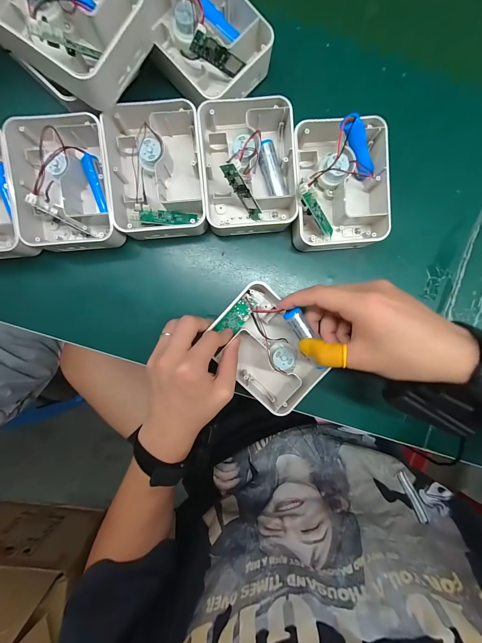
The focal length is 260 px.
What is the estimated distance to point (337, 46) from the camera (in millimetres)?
312

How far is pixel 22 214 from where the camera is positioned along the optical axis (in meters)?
0.278

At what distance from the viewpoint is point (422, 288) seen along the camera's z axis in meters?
0.329

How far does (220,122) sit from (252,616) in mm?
447

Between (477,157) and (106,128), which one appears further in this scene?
(477,157)

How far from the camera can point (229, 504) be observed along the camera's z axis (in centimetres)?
34.3

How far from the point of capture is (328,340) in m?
0.267

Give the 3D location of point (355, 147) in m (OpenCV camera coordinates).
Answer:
(0.117, -0.177, 0.270)

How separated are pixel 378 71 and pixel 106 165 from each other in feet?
1.105

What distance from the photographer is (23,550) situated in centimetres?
77.9

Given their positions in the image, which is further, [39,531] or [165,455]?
[39,531]

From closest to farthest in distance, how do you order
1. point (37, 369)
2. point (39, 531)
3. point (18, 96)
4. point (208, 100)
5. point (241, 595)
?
point (241, 595), point (208, 100), point (18, 96), point (37, 369), point (39, 531)

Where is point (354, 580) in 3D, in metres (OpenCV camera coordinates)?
(0.093, 0.212, 0.216)

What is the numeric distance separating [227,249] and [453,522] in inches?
13.49

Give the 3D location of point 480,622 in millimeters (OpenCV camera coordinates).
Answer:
(157, 197, 172)

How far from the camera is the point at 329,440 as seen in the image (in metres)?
0.344

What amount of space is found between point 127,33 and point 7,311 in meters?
0.321

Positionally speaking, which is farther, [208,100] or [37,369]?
[37,369]

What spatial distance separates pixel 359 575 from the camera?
0.713ft

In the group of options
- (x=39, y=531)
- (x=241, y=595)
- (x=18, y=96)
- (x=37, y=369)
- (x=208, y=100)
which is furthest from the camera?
(x=39, y=531)

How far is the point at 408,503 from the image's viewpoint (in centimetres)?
26.1

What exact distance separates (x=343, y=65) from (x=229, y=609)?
0.563 m

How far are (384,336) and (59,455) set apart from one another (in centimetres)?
144.4
